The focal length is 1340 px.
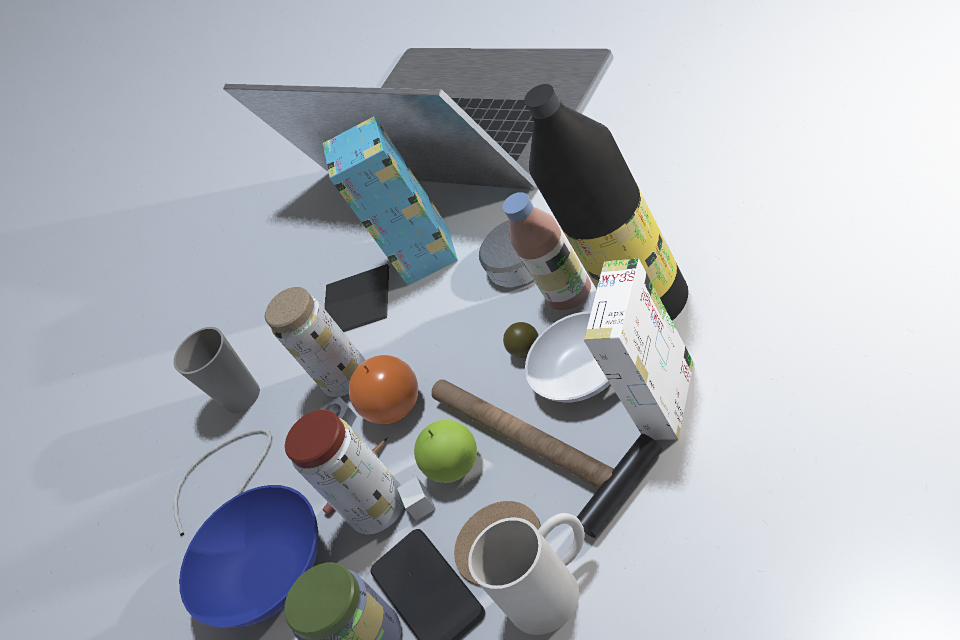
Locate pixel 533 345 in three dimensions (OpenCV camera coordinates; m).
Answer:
(0.058, 0.028, 1.451)

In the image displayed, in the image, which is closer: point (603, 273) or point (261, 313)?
point (603, 273)

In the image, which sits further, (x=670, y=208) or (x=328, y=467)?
(x=670, y=208)

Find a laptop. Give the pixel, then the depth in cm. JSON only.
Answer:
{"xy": [433, 115], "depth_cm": 154.0}

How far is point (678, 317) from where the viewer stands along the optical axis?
142.7 centimetres

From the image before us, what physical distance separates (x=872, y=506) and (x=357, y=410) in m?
0.57

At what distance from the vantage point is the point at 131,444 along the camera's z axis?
1.69 meters

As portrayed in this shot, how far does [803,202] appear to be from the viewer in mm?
1452

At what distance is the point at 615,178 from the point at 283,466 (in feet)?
1.75

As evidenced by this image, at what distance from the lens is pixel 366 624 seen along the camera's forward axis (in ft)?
4.16

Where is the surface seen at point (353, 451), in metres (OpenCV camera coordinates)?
(-0.127, 0.132, 1.344)

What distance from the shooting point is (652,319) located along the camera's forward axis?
128.7 cm

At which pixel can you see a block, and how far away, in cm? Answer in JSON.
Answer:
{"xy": [416, 498], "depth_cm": 139.3}

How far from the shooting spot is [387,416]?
1.47m

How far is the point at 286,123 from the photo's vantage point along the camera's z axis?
5.686 ft

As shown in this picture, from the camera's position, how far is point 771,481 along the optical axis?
1252mm

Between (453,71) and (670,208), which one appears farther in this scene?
(453,71)

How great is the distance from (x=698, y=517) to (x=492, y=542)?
0.20 meters

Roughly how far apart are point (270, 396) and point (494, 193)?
376 millimetres
